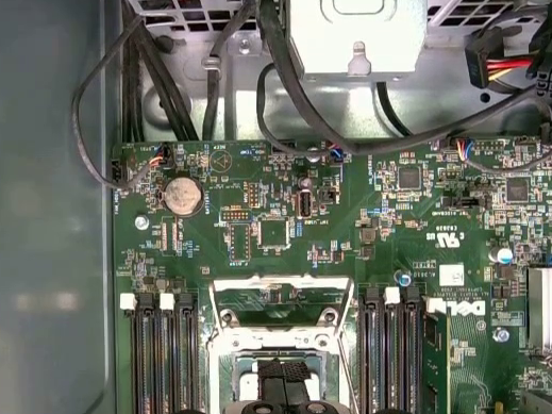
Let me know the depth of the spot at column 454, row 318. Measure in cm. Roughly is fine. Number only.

23

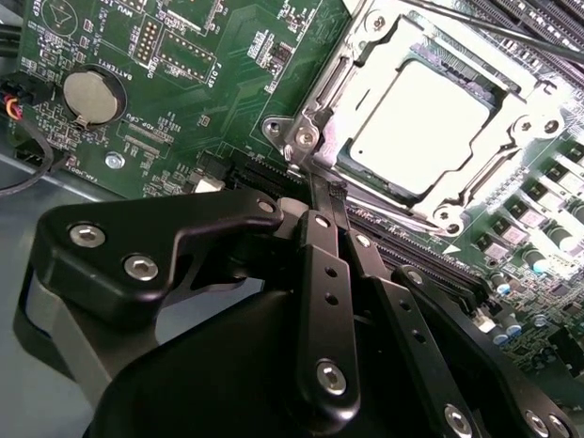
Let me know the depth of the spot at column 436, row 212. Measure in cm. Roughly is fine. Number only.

16

